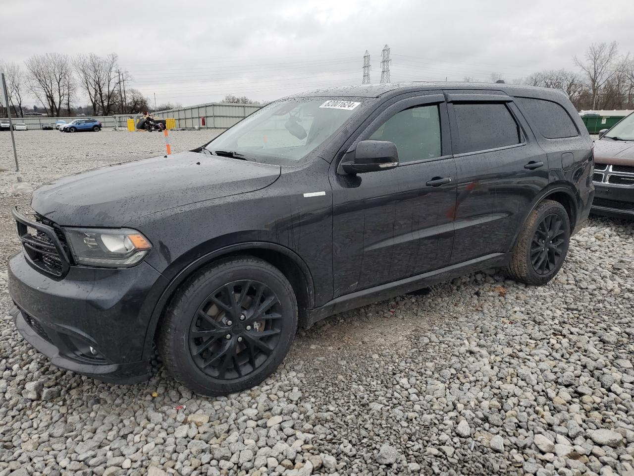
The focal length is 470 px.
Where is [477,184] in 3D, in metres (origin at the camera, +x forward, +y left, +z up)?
(3.63, -1.24, 0.41)

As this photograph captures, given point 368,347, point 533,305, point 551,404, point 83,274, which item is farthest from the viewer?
point 533,305

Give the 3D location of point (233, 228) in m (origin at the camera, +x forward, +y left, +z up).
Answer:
(2.56, 0.46, 0.05)

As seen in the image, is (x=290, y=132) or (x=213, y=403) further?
(x=290, y=132)

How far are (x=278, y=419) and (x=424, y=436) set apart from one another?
0.81 m

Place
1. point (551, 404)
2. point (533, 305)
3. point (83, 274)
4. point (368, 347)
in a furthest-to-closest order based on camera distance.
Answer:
point (533, 305)
point (368, 347)
point (551, 404)
point (83, 274)

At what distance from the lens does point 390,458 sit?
236cm

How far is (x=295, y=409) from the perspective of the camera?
2.73 meters

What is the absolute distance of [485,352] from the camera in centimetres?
336

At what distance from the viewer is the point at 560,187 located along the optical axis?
14.0 feet

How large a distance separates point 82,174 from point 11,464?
5.67 feet

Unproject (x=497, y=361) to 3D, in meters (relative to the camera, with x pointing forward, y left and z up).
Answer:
(3.25, -1.25, -0.85)

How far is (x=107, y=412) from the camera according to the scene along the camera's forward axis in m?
2.71

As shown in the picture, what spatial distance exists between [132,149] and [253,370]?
68.0 ft

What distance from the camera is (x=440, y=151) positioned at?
138 inches

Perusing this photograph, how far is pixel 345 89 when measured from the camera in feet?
12.2

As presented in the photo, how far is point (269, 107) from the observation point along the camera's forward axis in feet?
13.6

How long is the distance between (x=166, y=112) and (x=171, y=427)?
6219cm

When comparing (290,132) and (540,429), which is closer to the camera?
(540,429)

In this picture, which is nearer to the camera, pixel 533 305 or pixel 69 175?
pixel 69 175

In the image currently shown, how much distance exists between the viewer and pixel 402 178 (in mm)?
3227

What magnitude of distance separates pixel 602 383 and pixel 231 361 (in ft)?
7.70

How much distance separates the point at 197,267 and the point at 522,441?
196 centimetres
